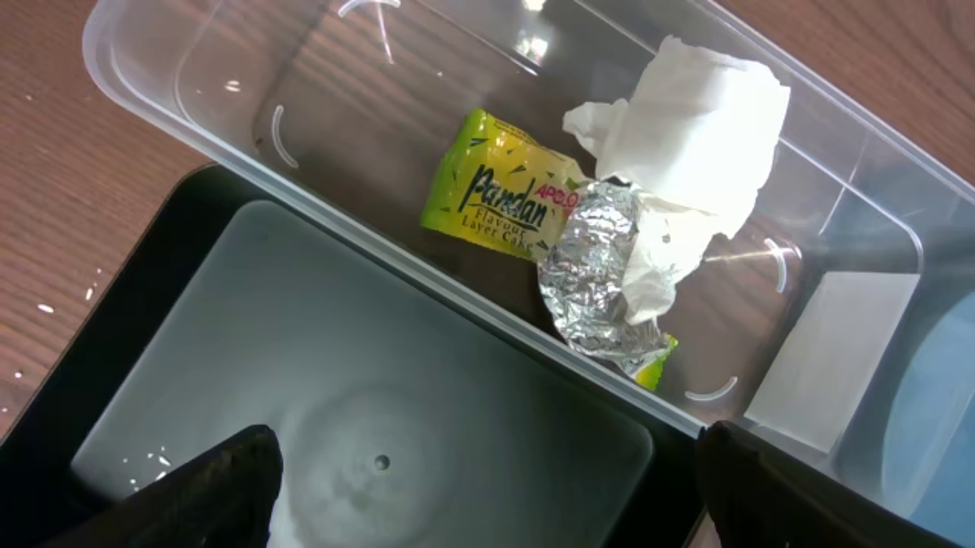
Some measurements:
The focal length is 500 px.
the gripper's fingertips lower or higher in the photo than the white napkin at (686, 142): lower
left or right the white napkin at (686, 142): right
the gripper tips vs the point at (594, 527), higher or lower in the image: higher
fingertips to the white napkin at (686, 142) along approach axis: 5.2 in
